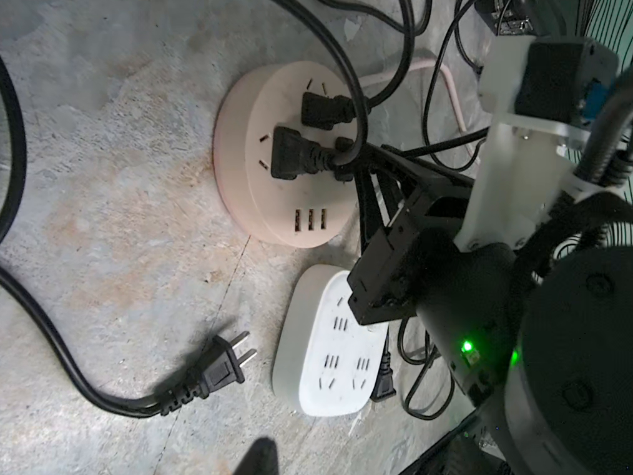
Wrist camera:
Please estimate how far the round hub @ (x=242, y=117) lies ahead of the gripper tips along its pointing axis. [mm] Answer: For the fingertips to be even with the round hub @ (x=242, y=117), the arm must advance 166 mm.
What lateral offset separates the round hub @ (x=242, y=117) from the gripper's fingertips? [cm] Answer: The side-to-side move that centers the gripper on the round hub @ (x=242, y=117) is 6.6 cm left.
